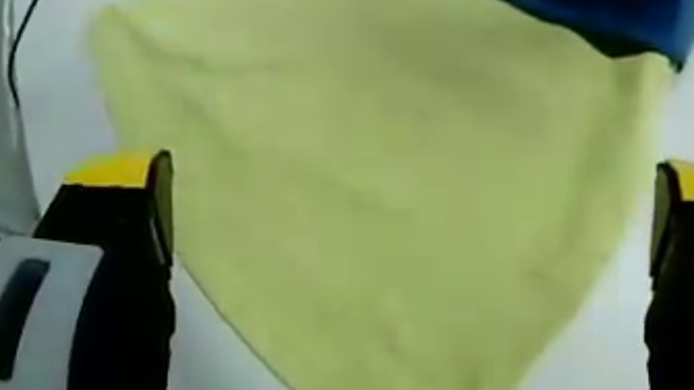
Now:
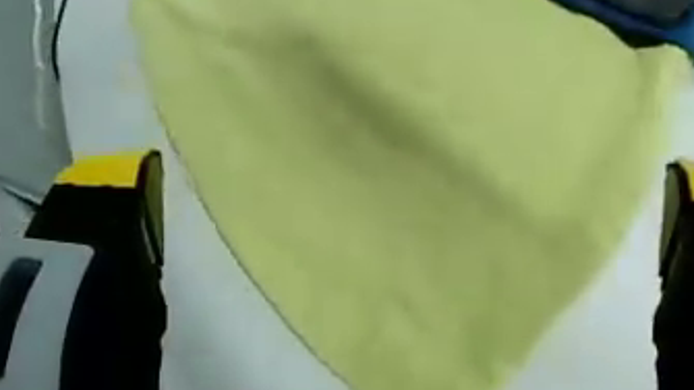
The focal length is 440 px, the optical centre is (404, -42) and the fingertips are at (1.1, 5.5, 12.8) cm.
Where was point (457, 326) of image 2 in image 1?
[442, 355]
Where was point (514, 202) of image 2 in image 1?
[498, 224]
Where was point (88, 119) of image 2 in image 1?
[49, 149]
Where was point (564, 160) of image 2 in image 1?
[547, 178]
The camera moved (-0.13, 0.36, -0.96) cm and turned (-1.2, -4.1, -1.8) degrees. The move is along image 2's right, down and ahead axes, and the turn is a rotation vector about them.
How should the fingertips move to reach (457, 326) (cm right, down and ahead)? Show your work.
In image 1: (442, 355)
Lens distortion: too large to triangulate
Estimated depth: about 12.8 cm
Right of the camera: about 2.1 cm
Down from the camera: about 14.6 cm
Offset = (right, down, depth) - fingertips = (2.1, 14.6, 12.8) - (1.1, 5.5, 12.8) = (1.0, 9.1, 0.0) cm
Between the fingers? no
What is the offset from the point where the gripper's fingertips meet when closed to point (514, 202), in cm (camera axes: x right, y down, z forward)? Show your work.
In image 1: (498, 224)
Lens distortion: too large to triangulate
Estimated depth: about 17.1 cm
Right of the camera: about 4.9 cm
Down from the camera: about 10.9 cm
Offset = (right, down, depth) - fingertips = (4.9, 10.9, 17.1) - (1.1, 5.5, 12.8) = (3.8, 5.4, 4.3) cm
Between the fingers? no
